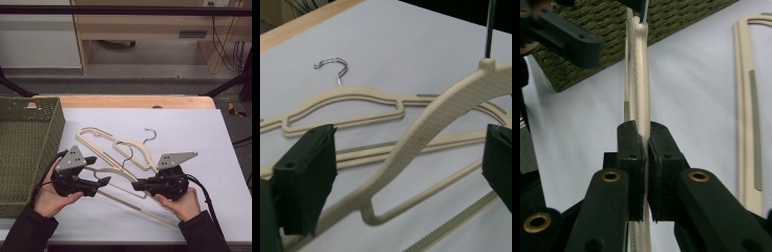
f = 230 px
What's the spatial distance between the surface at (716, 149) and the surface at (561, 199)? 167 mm.
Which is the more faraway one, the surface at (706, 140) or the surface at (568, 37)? The surface at (706, 140).
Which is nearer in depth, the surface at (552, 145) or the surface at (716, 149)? The surface at (716, 149).
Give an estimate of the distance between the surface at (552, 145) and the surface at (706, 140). 186 mm.
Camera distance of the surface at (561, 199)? 232 mm.
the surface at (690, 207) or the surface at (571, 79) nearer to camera The surface at (690, 207).
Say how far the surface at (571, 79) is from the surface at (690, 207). 325 mm.
